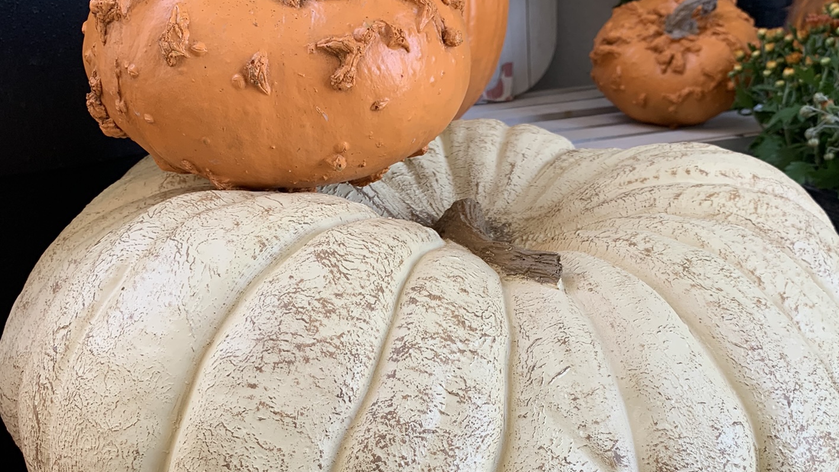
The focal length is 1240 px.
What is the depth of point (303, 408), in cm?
52.4
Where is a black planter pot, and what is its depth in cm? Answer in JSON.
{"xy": [767, 2], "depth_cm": 133.8}
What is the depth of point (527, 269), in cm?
61.7
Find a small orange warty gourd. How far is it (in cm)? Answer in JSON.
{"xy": [279, 54], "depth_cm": 62.1}
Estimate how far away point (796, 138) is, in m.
1.137
